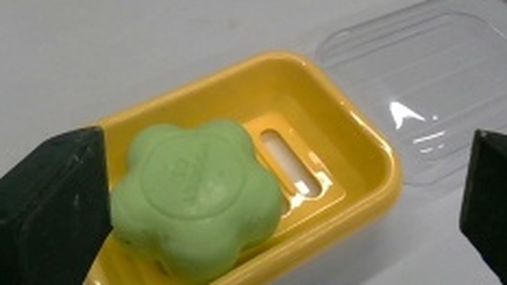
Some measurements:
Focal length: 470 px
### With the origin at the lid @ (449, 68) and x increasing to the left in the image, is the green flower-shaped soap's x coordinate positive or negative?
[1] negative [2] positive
2

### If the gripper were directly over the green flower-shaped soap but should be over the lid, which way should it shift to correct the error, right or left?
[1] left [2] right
2

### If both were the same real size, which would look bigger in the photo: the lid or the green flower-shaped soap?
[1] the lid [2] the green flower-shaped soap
2

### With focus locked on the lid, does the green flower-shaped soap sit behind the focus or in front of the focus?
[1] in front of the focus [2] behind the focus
1

